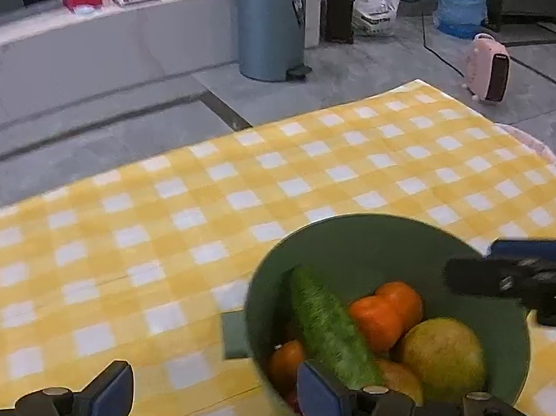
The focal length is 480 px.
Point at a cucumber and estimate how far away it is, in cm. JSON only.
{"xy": [331, 333], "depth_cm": 27.4}
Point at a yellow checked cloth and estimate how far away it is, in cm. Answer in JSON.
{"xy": [21, 291], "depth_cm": 42.8}
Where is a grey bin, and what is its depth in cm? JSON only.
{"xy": [269, 21], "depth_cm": 148.8}
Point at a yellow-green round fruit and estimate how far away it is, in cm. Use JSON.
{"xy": [444, 357], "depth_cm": 28.5}
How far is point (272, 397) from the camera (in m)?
0.26
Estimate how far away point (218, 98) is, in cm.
157.1
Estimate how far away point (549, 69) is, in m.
1.85
